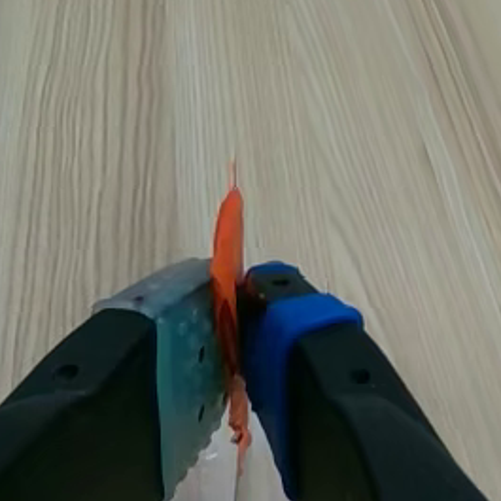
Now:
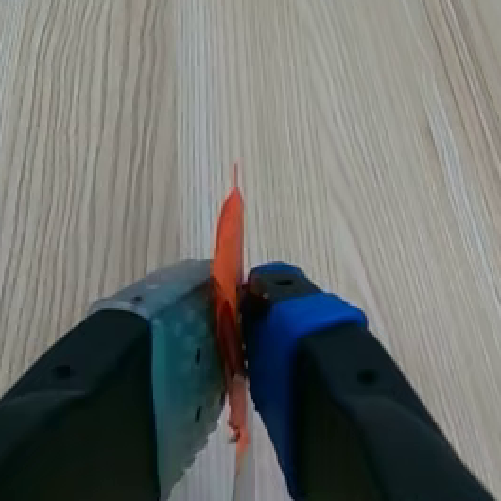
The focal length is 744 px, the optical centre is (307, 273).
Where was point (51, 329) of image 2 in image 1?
hidden
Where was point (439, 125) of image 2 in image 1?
[434, 142]
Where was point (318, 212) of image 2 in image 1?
[317, 238]
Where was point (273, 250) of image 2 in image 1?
hidden
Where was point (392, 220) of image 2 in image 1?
[390, 240]
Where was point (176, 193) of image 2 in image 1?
[178, 230]
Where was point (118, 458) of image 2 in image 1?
on the gripper
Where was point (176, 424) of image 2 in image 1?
on the gripper
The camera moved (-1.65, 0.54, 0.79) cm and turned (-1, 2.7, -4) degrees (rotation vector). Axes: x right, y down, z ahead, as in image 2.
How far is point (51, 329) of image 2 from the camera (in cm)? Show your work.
In image 1: hidden, so can't triangulate
Estimated depth ~ 30.3 cm
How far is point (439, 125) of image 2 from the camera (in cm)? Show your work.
In image 1: (434, 142)
Lens distortion: small
Without the rotation = (434, 142) rotated by (1, -2.7, 4) degrees = (408, 138)
Parallax in x = 408 - 439 = -31 px
Pixels from centre = 408 - 307 = 101 px
Depth = (focal length * move right - pixels from centre * move ahead) / parallax = (744 * (-1.65) - 101 * 0.79) / (-31) = (-1227.6 - 79.79) / (-31) = -1307.39 / (-31) = 42.2 cm
